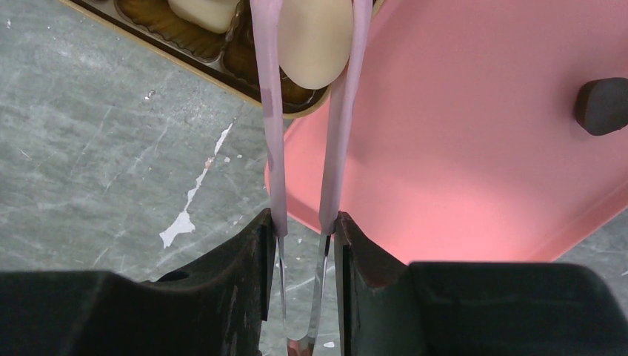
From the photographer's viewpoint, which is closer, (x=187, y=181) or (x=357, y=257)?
(x=357, y=257)

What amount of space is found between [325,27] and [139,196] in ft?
0.610

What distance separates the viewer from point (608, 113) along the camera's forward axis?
0.185 m

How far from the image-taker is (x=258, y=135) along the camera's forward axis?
204mm

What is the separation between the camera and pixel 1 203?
22.1cm

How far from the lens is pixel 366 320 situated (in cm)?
6.7

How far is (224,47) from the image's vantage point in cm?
13.6

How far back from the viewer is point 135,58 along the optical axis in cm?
18.1

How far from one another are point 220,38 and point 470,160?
170mm

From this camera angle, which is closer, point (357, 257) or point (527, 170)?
point (357, 257)

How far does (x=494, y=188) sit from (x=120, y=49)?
0.252m

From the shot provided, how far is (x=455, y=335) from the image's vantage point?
0.106 feet

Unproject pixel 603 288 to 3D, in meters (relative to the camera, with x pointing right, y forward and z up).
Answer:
(0.029, 0.032, -0.011)

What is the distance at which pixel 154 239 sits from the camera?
0.785 feet

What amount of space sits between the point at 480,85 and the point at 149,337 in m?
0.205

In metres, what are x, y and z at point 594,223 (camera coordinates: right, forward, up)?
(0.202, 0.234, -0.035)

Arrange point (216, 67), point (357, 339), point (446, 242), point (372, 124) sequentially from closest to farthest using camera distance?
point (357, 339) → point (216, 67) → point (372, 124) → point (446, 242)

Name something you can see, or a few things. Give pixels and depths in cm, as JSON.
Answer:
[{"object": "pale chocolate", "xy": [315, 44], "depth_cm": 10.2}]
